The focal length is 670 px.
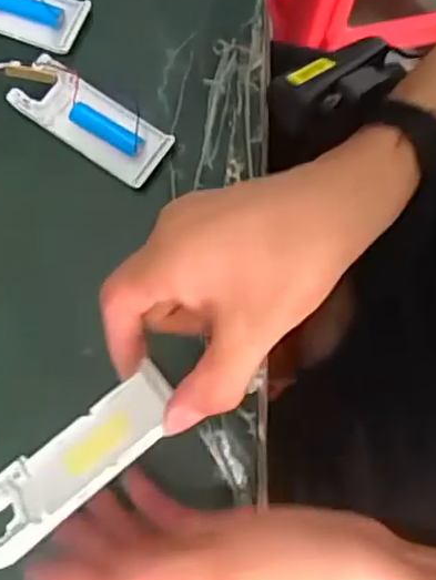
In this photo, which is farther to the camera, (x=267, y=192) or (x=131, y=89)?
(x=131, y=89)

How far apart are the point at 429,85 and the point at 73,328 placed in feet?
0.834

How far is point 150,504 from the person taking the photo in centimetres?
35.7

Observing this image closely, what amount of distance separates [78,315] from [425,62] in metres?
0.255

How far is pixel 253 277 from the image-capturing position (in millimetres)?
292

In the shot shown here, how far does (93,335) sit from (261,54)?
0.686ft

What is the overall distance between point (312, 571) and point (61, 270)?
228 mm

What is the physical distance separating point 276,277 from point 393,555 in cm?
12.2

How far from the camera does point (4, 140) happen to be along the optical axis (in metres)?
0.409

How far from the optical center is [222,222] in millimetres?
291

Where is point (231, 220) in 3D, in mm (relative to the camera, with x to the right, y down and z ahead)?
(6, -31, 290)

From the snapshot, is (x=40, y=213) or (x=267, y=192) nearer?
(x=267, y=192)

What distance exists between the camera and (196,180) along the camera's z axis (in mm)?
412

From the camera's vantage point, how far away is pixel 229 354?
29.9 centimetres

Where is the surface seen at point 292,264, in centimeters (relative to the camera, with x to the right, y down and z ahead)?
(3.2, -1.2, 29.6)

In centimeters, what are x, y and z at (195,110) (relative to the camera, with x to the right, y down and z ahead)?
(-1.4, -11.6, 42.0)

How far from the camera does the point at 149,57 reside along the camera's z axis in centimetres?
41.9

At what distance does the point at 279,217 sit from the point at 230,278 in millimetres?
34

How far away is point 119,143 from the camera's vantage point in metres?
0.399

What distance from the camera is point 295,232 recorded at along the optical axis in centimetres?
29.5
